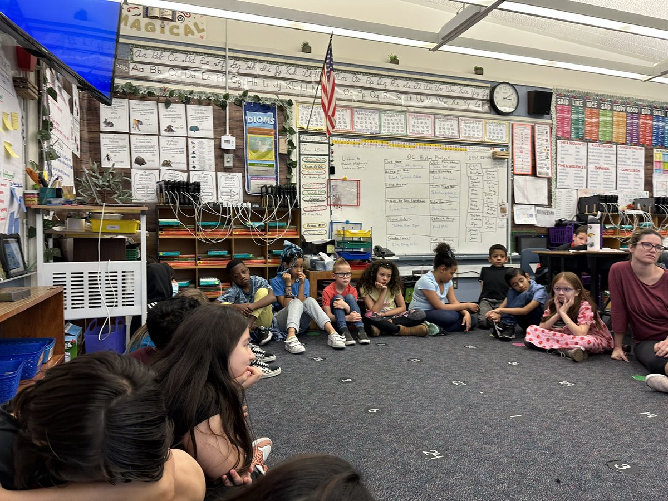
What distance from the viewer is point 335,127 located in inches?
217

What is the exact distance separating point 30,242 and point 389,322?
2.75 meters

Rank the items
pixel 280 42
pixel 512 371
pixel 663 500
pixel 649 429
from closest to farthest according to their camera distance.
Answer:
1. pixel 663 500
2. pixel 649 429
3. pixel 512 371
4. pixel 280 42

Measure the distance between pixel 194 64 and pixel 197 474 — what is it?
4.92 metres

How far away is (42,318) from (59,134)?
72.1 inches

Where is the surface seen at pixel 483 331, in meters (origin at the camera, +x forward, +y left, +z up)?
(4.46, -1.41, -0.77)

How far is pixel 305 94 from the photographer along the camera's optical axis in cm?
545

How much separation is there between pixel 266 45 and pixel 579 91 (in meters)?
4.36

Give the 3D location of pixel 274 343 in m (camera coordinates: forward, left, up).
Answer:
(3.93, 0.50, -0.78)

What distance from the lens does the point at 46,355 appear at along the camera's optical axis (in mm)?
2107

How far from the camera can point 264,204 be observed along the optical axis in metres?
5.20

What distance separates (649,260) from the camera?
304cm

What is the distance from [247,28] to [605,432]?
511 centimetres

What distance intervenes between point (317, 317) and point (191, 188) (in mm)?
1929

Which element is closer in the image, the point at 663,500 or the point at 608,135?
the point at 663,500

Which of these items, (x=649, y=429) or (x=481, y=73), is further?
(x=481, y=73)

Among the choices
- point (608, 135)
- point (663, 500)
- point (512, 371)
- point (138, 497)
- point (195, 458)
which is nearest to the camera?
point (138, 497)

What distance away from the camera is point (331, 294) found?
4.22 metres

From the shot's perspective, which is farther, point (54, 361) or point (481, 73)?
point (481, 73)

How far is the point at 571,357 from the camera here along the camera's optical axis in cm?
328

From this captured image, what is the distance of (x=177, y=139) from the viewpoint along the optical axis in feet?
16.5

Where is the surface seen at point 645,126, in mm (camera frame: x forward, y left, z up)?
(6898, -4556, 1812)

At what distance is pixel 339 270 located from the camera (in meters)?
4.19
